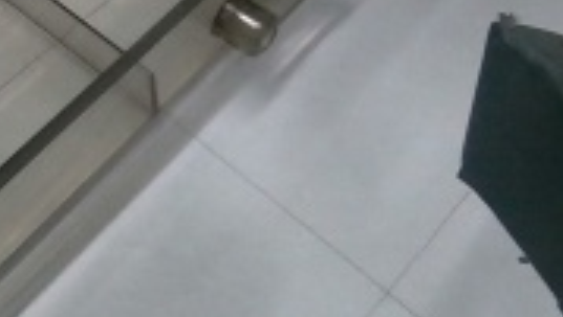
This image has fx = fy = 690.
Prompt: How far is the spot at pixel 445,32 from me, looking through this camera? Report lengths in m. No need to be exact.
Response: ~0.16 meters

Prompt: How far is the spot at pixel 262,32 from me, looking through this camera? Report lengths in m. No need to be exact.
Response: ~0.14 meters

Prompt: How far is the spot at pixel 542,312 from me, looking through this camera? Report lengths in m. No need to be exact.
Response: ~0.14 meters

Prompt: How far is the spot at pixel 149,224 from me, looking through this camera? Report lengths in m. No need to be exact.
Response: ~0.14 meters

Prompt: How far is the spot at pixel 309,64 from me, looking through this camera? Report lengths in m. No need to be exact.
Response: ~0.16 meters

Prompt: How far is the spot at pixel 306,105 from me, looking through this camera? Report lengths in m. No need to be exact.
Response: ~0.15 meters

